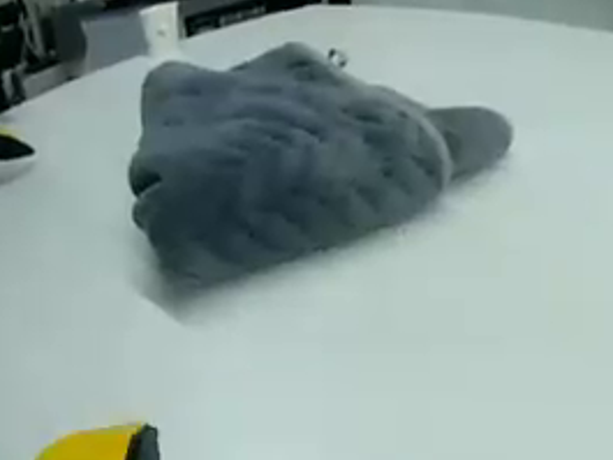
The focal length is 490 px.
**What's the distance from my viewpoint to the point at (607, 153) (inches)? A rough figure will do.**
around 12 in

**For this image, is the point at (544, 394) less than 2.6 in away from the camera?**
no

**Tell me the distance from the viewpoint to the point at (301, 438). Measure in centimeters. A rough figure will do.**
around 17 cm

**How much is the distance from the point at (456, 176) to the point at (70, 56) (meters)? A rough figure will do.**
around 4.99 m

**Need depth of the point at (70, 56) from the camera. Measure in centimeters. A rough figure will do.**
around 428 cm

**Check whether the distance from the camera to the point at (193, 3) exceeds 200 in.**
no

